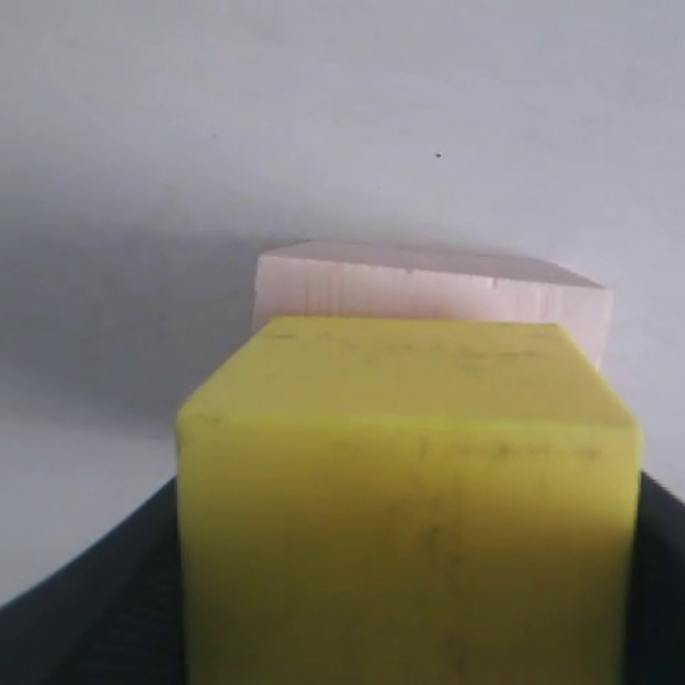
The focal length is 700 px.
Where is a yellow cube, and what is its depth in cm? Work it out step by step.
Location: (408, 493)
Edge pixels: (180, 500), (637, 500)
Size in pixels = 637 − 180 = 457 px
Actual size ≈ 5.7 cm
Depth = focal length × actual size / size in pixels = 700 × 5.7 / 457 = 8.7 cm
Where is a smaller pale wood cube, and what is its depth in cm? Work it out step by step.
Location: (307, 278)
Edge pixels: (257, 279), (609, 316)
Size in pixels = √((609 − 257)² + (316 − 279)²) = 354 px
Actual size ≈ 8.0 cm
Depth = focal length × actual size / size in pixels = 700 × 8.0 / 354 = 15.8 cm
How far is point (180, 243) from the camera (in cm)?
24.7
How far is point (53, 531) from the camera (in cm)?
26.7
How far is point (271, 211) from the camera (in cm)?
24.2
